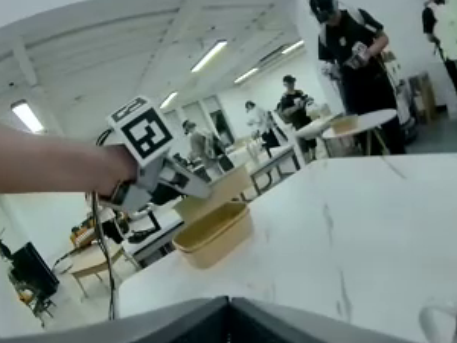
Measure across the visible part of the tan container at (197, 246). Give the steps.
Real span: about 15.5 cm
Edges: (182, 255), (249, 215)
Span in pixels = sqrt((249 - 182)^2 + (255 - 215)^2) = 78 px
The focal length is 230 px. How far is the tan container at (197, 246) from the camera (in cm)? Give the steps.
Depth = focal length * real span / span in pixels = 230 * 15.5 / 78 = 45.7 cm
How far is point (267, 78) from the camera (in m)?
4.995
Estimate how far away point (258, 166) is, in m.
2.301
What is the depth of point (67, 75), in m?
2.583
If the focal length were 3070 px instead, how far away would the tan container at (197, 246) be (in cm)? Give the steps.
Depth = focal length * real span / span in pixels = 3070 * 15.5 / 78 = 610.1 cm
